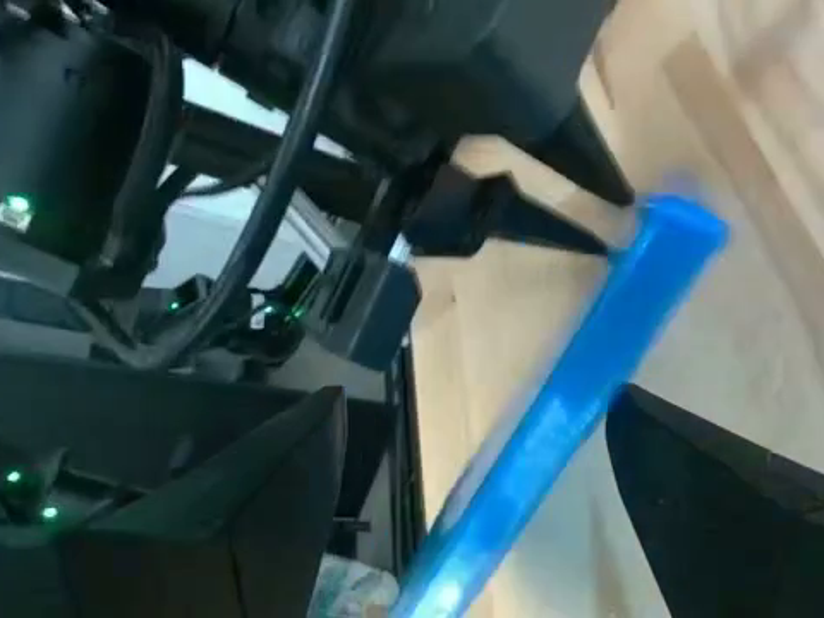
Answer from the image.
What tool-frame translation puts the tip on the blue case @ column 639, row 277?
[A] right by 48mm, up by 11mm and forward by 49mm [B] left by 48mm, up by 11mm and forward by 49mm
-> A
